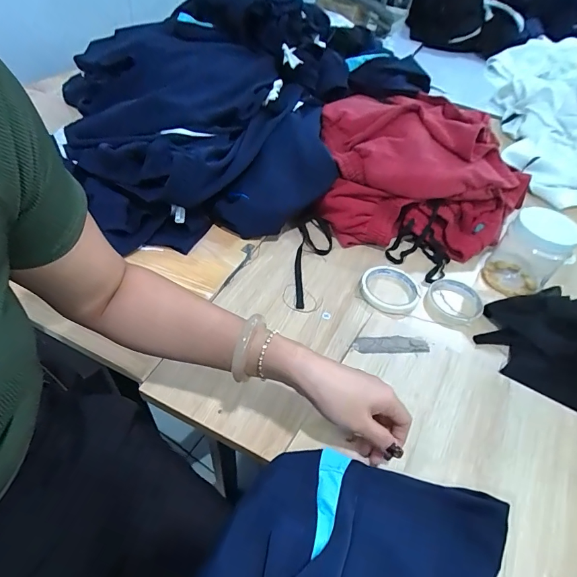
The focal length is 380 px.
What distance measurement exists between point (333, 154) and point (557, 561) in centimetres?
62.4

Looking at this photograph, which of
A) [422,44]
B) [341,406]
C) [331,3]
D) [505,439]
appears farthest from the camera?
[422,44]

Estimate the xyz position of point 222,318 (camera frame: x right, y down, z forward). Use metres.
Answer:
(-0.065, 0.029, 0.371)

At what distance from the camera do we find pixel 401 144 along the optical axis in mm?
656

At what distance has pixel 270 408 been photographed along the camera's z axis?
0.461m

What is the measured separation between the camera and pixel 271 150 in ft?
2.283

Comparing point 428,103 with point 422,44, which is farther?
point 422,44

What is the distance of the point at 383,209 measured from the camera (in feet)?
2.203

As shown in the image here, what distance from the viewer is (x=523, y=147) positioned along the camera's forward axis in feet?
3.092

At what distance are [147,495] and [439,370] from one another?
0.360 meters

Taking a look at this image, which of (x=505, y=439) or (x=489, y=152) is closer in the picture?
(x=505, y=439)

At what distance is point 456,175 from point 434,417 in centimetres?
41.2

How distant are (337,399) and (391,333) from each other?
19.8 cm

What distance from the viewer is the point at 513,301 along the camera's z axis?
0.604 meters

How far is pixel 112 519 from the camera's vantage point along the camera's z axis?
36.5 centimetres

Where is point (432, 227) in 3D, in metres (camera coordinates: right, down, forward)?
(0.255, -0.108, 0.671)

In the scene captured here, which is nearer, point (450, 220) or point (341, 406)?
point (341, 406)

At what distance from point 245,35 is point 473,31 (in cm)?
123.0

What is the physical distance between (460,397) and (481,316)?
7.55 inches

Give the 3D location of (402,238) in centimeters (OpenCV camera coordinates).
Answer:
(21.3, -9.4, 70.6)

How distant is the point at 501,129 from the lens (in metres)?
1.121

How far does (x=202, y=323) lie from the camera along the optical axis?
37.0cm

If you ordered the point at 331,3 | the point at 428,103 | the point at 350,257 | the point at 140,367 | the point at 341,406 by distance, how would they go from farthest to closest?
the point at 331,3
the point at 428,103
the point at 350,257
the point at 140,367
the point at 341,406
